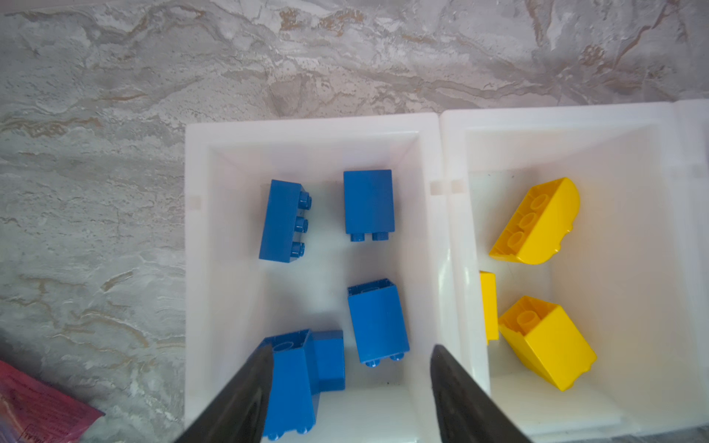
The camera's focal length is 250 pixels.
Does nudging the yellow lego near (528, 243) on its left side, as the camera sees it, move it closer or farther, relative to the blue lego near (367, 185)?
A) farther B) closer
Answer: A)
Turning the picture a quarter turn clockwise, is the yellow lego near (528, 243) then above or below the blue lego near (367, 185)?
A) above B) below
Answer: B)
